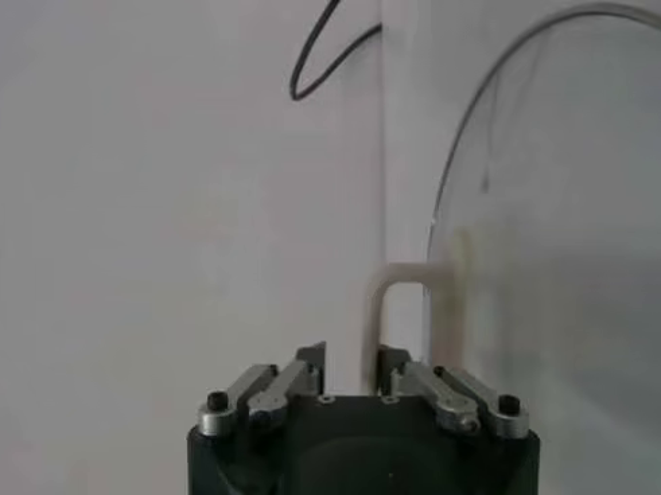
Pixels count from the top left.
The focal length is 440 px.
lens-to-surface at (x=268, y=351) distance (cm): 52.0
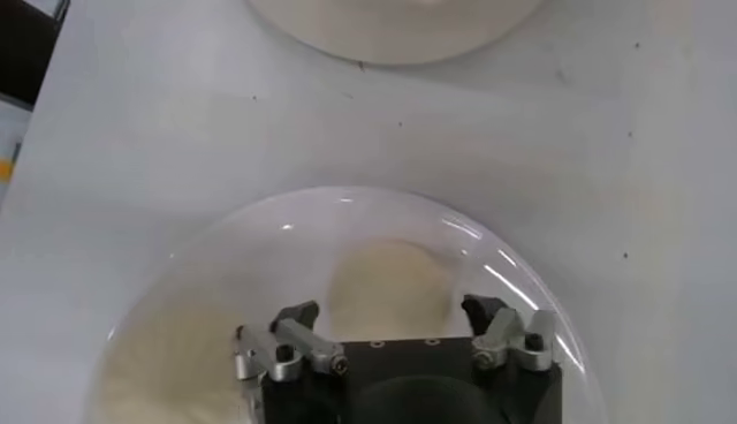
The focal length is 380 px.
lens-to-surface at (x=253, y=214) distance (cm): 24.5
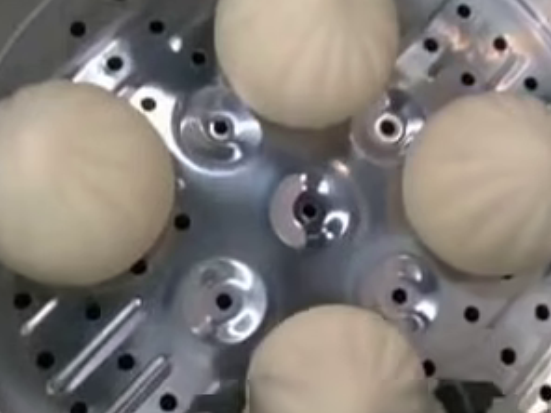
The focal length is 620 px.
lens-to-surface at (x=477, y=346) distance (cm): 24.5
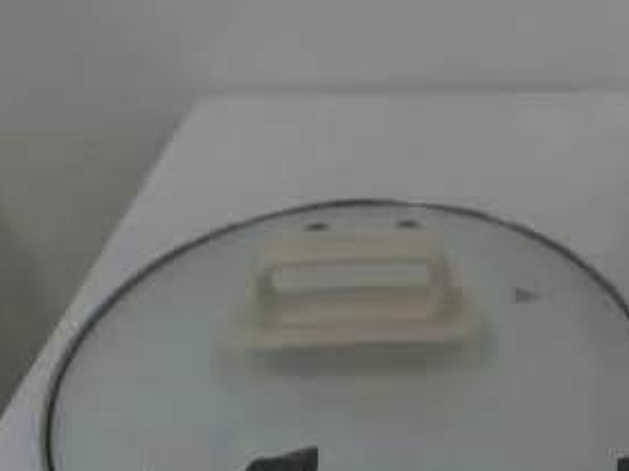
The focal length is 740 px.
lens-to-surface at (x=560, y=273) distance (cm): 39.0
